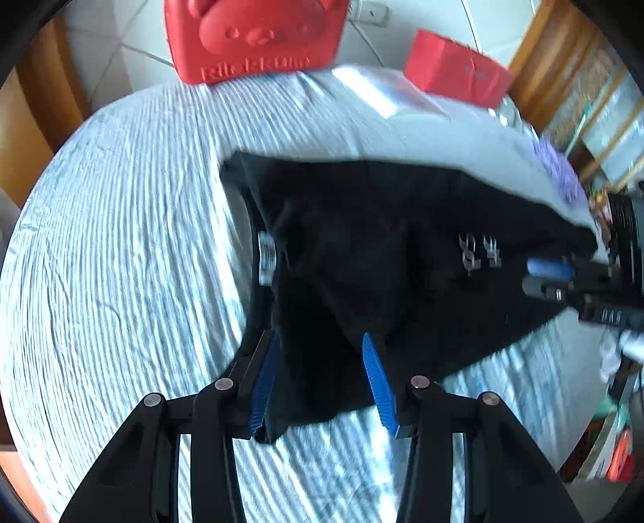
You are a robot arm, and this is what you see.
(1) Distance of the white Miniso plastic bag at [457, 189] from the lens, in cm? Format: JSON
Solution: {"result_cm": null}
